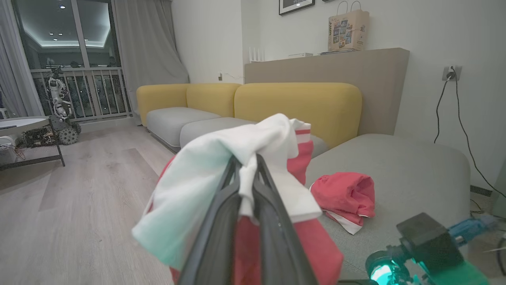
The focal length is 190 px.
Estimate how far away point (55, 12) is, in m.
2.56
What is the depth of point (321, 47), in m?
1.74
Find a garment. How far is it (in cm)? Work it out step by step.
Position in the image: (341, 190)
Endpoints: (327, 215), (368, 176)
Size in pixels = √((368 - 327)² + (215 - 176)²) = 57 px
Physical size ≈ 14.7 cm
Distance from the camera = focal length · physical size / size in pixels = 190 · 14.7 / 57 = 49.0 cm
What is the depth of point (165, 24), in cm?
325.1
